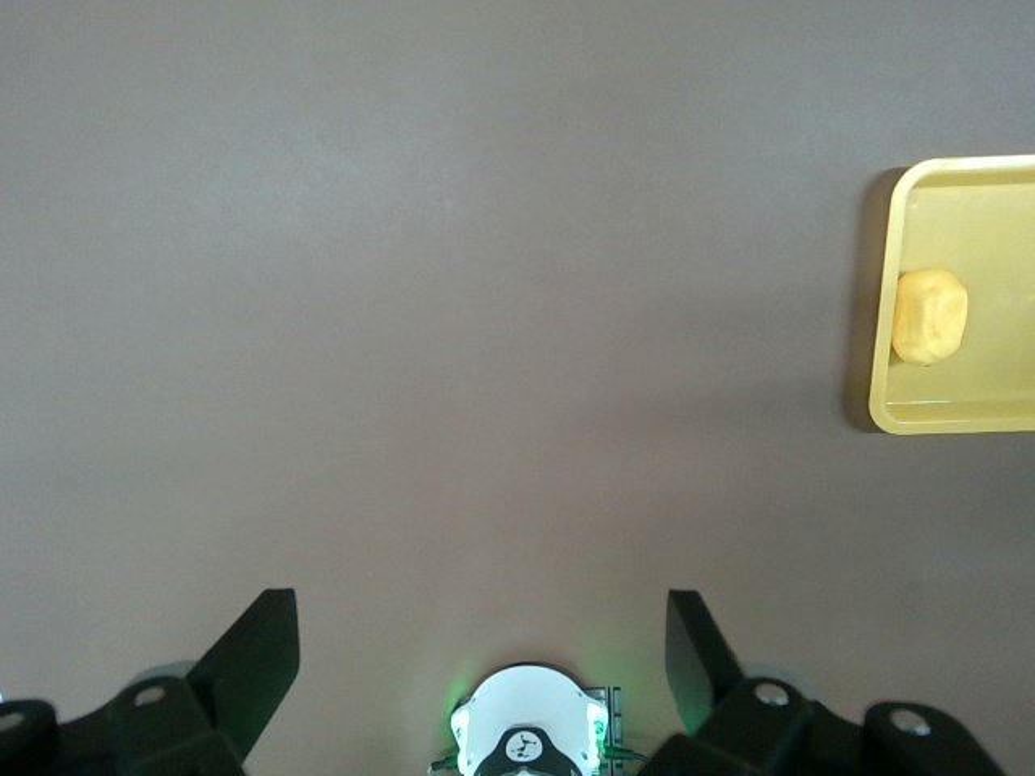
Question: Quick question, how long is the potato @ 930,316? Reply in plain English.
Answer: The actual length of the potato @ 930,316 is close to 3.5 inches.

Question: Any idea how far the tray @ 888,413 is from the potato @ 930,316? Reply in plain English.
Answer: The Euclidean distance from the tray @ 888,413 to the potato @ 930,316 measures 4.1 inches.

